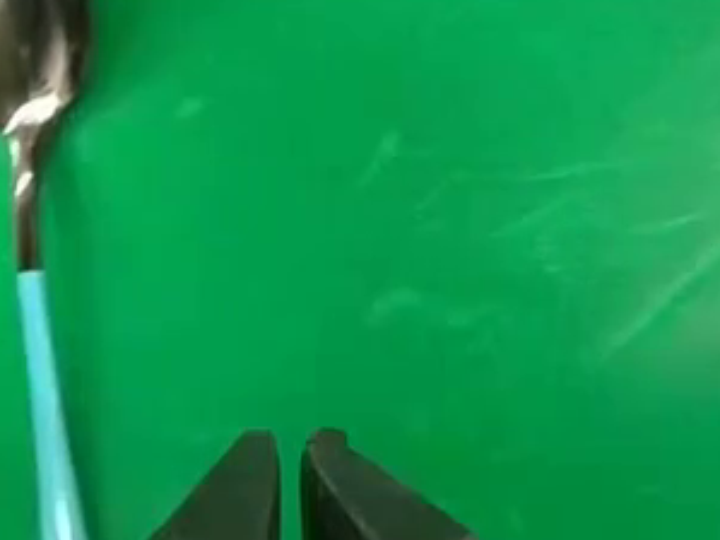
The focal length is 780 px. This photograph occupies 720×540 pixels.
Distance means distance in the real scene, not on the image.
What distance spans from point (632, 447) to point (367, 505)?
8.4 cm

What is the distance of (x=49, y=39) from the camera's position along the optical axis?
0.526ft

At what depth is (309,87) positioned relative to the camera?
0.161 meters

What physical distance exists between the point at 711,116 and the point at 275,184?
7.9 cm

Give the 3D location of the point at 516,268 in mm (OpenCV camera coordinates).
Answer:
(28, 0, 154)

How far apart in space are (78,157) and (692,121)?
0.119 m

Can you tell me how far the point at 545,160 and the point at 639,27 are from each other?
0.028 metres

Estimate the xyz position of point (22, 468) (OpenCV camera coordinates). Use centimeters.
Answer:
(-7.4, 4.4, 16.0)

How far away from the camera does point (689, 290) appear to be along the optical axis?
15.0 cm

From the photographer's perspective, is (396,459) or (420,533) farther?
(396,459)

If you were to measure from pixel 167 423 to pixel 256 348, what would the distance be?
0.025m

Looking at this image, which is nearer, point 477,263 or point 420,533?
point 420,533

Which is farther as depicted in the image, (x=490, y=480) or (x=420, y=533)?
(x=490, y=480)

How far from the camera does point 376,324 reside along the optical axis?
155mm

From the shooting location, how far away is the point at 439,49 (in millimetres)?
159

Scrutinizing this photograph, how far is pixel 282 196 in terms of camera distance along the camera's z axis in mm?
159

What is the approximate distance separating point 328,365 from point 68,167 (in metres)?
0.071

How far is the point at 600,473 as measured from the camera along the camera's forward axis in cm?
14.9

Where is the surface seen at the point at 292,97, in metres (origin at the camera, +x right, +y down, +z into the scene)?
(-0.014, -0.035, 0.161)

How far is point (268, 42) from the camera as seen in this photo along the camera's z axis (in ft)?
0.533

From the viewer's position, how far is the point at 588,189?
15.4cm
